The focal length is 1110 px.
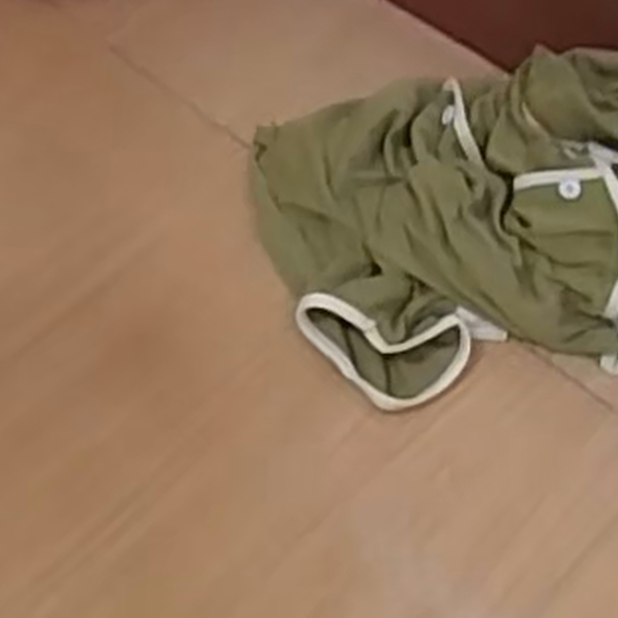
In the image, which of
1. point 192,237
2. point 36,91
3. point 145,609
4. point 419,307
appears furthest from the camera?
point 36,91

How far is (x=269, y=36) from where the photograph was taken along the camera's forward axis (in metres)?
0.801

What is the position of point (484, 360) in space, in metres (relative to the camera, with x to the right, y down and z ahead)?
(0.102, 0.030, 0.637)

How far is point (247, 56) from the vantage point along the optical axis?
79.1 centimetres

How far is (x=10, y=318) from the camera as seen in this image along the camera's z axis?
0.673m

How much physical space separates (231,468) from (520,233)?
21.0 centimetres

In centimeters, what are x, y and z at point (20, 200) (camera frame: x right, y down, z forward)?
(-18.7, -7.1, 73.0)

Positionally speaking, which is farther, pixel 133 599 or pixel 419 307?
pixel 419 307

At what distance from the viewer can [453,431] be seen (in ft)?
1.979

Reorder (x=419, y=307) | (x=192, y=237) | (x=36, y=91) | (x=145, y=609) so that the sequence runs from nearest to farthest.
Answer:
1. (x=145, y=609)
2. (x=419, y=307)
3. (x=192, y=237)
4. (x=36, y=91)

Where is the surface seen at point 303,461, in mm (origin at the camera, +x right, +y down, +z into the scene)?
(-3, 82, 599)

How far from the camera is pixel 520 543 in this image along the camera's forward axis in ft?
1.850

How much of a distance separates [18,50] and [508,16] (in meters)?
0.348

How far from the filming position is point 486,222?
2.082 feet

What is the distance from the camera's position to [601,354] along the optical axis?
24.53 inches

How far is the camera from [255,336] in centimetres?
64.9

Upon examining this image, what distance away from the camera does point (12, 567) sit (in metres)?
0.580

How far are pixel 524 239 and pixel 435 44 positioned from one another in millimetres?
218

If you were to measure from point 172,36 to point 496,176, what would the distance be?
0.274 metres

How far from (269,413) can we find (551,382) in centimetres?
16.1

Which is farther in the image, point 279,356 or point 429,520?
point 279,356

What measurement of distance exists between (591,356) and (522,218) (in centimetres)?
8.9

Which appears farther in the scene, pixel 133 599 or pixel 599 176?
pixel 599 176
